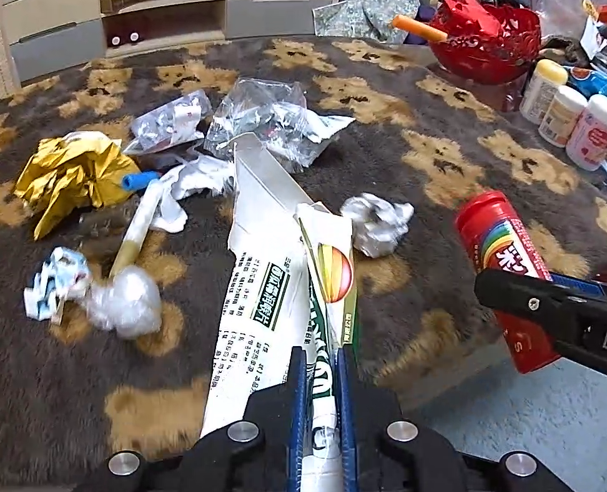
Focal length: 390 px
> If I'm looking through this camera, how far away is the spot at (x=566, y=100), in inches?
Approx. 16.6 in.
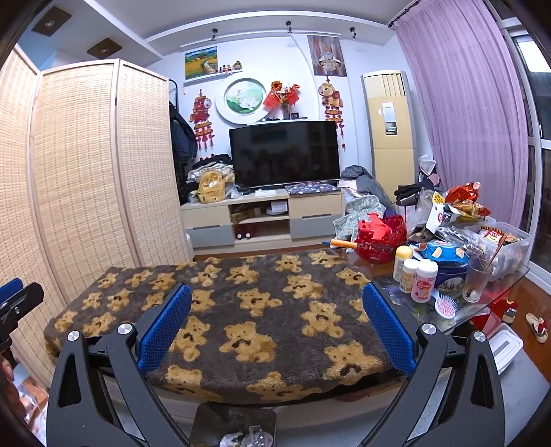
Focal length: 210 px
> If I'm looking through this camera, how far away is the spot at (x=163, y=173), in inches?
Approx. 45.8 in.
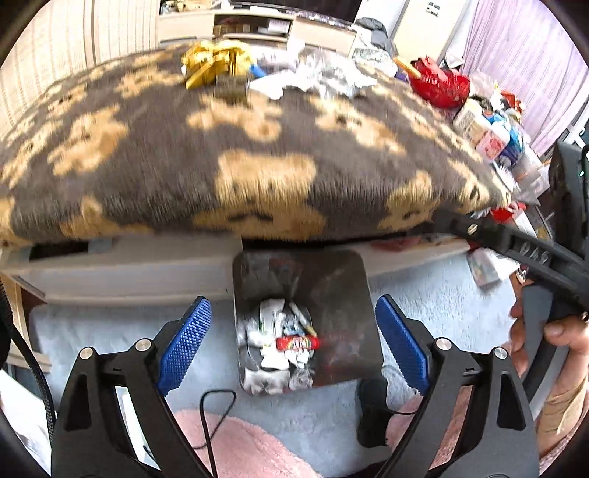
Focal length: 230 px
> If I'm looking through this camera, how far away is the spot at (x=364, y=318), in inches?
Approx. 11.7 in.
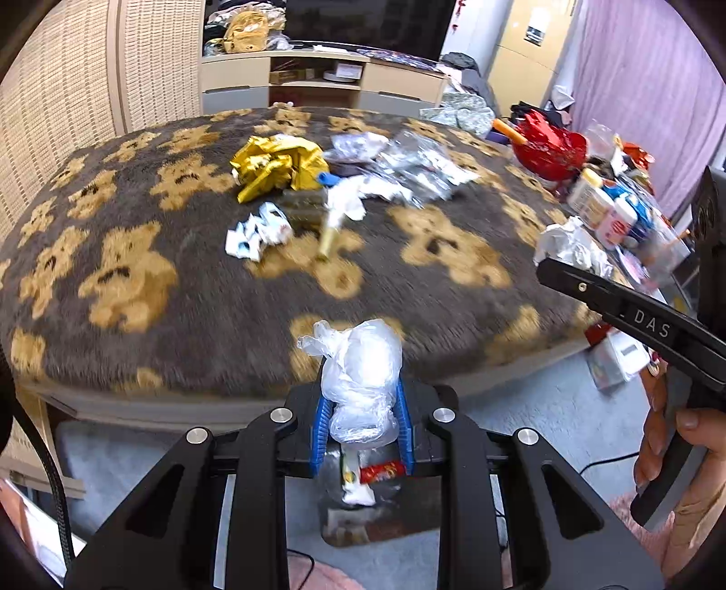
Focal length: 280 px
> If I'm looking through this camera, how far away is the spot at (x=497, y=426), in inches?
Approx. 22.0 in.
